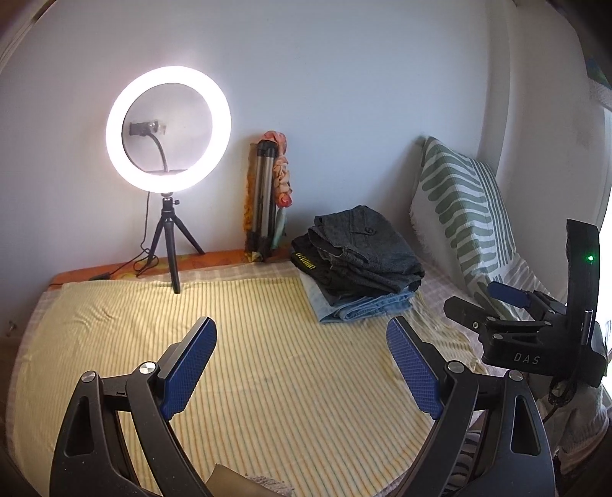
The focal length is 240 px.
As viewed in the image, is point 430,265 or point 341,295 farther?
point 430,265

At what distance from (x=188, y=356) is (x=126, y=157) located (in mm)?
455

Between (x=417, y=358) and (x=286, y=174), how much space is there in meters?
0.51

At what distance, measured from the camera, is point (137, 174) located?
1.198ft

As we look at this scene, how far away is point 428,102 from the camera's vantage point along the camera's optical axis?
61.8 centimetres

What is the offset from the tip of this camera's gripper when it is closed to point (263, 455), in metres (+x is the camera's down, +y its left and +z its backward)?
(0.221, 0.049, -0.085)

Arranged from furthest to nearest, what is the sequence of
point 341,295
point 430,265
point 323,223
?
point 430,265 → point 323,223 → point 341,295

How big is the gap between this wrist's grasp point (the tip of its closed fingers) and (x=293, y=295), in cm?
38.0

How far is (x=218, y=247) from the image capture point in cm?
62.5

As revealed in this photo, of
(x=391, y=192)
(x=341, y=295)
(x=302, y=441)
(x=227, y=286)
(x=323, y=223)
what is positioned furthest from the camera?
(x=391, y=192)

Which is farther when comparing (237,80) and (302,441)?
(237,80)

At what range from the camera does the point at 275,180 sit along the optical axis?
530 mm

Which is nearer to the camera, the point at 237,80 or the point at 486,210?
the point at 237,80

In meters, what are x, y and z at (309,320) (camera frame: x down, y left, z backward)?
(0.128, -0.015, -0.446)

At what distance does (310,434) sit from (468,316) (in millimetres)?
253

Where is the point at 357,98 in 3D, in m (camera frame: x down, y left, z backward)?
(-0.433, -0.155, -0.537)

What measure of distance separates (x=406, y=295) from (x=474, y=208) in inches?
18.51

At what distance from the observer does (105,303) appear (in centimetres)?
37.5

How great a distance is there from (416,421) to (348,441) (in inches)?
4.53

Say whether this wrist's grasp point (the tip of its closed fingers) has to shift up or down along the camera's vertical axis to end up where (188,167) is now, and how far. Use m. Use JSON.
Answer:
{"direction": "up", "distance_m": 0.214}

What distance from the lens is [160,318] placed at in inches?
15.21

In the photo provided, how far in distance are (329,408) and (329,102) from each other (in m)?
0.66

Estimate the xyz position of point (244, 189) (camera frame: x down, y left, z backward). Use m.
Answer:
(-0.164, 0.145, -0.566)

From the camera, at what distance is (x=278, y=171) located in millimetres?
517

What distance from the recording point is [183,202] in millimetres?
519

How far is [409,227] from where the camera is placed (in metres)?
0.86

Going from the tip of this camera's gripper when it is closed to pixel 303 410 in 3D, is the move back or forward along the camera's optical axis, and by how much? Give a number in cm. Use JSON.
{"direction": "forward", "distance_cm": 15.3}
